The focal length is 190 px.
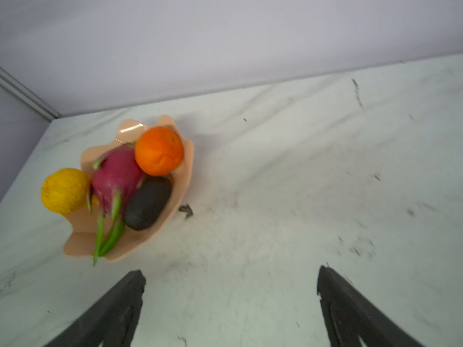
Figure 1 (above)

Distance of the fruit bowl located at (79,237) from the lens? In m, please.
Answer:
0.312
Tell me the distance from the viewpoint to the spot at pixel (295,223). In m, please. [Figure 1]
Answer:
0.290
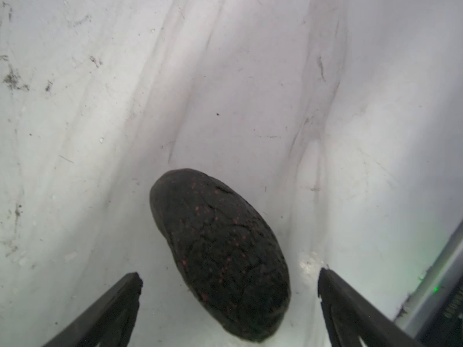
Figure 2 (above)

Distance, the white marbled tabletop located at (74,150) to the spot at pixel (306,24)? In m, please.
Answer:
0.209
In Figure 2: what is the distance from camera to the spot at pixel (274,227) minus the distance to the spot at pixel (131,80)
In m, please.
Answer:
-0.022
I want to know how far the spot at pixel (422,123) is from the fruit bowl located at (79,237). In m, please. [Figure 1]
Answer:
0.570
